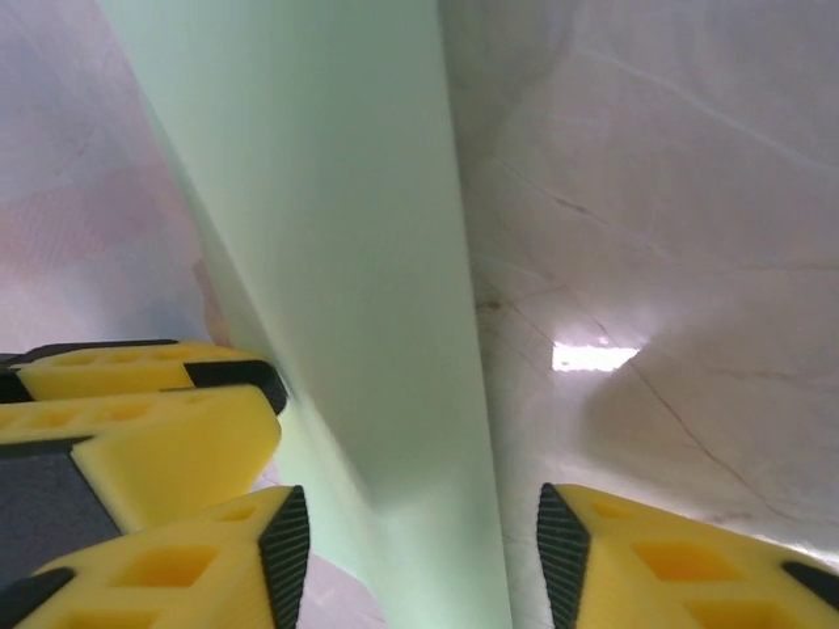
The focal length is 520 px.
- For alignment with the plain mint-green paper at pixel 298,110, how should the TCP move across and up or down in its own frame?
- Left by 2 cm, up by 7 cm
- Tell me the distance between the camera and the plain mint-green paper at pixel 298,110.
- 9 cm
